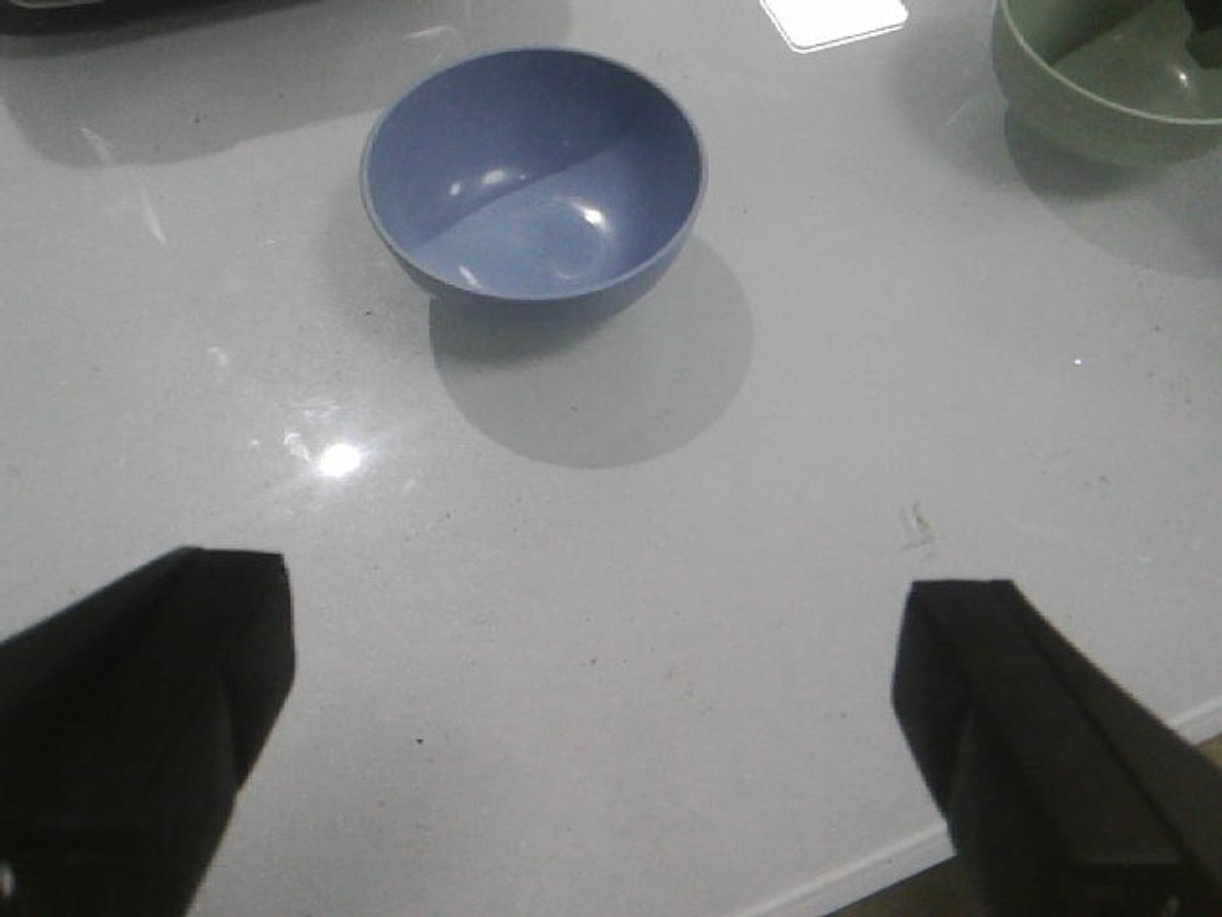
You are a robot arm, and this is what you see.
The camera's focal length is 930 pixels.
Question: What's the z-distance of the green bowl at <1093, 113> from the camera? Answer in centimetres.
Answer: 39.6 centimetres

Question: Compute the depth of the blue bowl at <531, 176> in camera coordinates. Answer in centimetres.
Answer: 42.8 centimetres

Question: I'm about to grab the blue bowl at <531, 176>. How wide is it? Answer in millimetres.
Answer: 132 millimetres

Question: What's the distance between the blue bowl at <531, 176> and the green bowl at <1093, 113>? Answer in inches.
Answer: 9.5 inches

